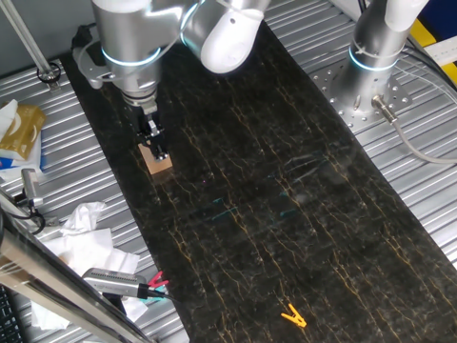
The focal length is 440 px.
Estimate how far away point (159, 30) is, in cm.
71.8
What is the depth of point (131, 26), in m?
0.687
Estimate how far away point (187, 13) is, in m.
0.708
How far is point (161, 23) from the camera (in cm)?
70.7
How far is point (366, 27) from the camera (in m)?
0.997
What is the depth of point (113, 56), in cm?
74.3
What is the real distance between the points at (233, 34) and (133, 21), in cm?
15.6
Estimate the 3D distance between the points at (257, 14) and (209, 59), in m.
0.102
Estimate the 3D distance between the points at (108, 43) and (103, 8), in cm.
7.1
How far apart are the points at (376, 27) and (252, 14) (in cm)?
40.2
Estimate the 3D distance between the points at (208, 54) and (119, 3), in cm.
15.0
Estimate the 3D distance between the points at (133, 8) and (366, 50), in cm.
57.9
